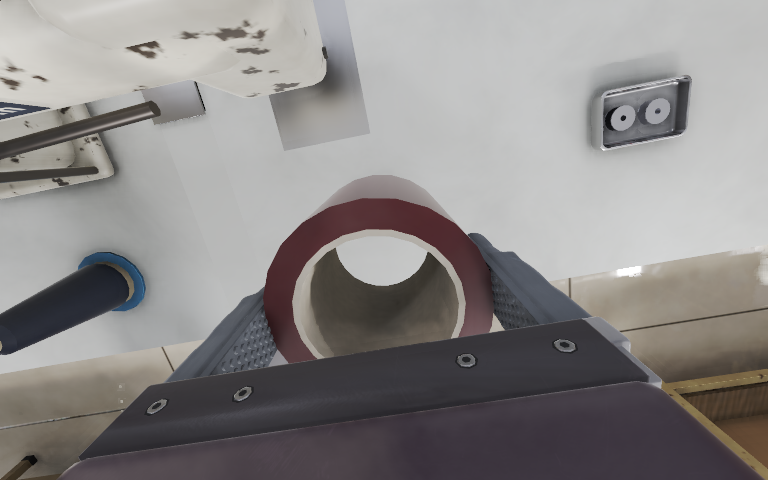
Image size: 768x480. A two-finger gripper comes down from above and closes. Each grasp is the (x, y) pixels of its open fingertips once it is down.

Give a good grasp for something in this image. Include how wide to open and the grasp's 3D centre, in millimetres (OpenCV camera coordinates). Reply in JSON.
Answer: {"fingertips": [[632, 153], [636, 73]], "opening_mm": 82, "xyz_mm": [271, -135, 324]}

